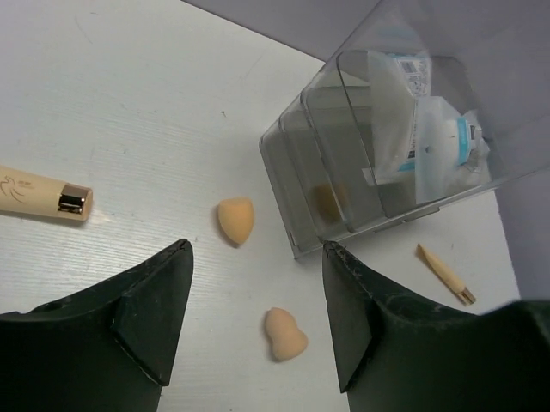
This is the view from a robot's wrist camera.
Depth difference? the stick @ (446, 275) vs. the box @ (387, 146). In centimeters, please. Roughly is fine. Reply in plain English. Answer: Roughly 17 cm farther from the camera.
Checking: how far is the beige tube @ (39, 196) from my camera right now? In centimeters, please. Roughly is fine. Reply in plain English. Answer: The camera is 30 cm from the beige tube @ (39, 196).
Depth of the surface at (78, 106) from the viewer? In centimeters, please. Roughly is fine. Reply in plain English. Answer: It's 37 cm away.
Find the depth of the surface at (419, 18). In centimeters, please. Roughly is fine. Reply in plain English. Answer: The camera is 37 cm from the surface at (419, 18).
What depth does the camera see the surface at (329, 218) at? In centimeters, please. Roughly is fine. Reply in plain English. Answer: That's 37 cm.
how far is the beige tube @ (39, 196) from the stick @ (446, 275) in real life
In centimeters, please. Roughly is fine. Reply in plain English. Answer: It comes to 55 cm.
